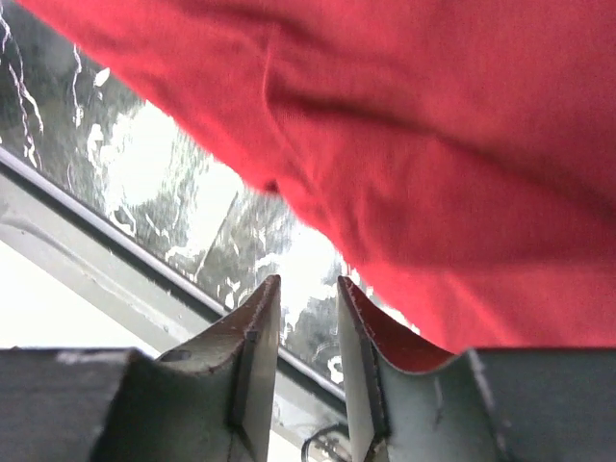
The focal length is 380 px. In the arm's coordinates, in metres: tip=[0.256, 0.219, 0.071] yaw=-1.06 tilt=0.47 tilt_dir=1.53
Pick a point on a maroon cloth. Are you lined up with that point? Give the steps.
Maroon cloth: pixel (437, 134)
Spot straight below the gripper: (342, 228)
Error right in the image: about 0.034 m
Error up in the image: about 0.049 m
Image right, in the arm's axes = (cos(yaw), sin(yaw)) = (cos(-1.06), sin(-1.06)) = (0.489, -0.872)
Image up, in the arm's axes = (-sin(yaw), cos(yaw)) = (0.872, 0.489)
Move = error right * image right + error up * image up = 0.034 * (0.489, -0.872) + 0.049 * (0.872, 0.489) = (0.059, -0.006) m
Goal = tip + move = (0.256, 0.219) + (0.059, -0.006) = (0.315, 0.213) m
Length of the move = sqrt(0.059^2 + (-0.006)^2) = 0.059 m
Lined up (within 0.02 m)? 0.059 >= 0.02, so no
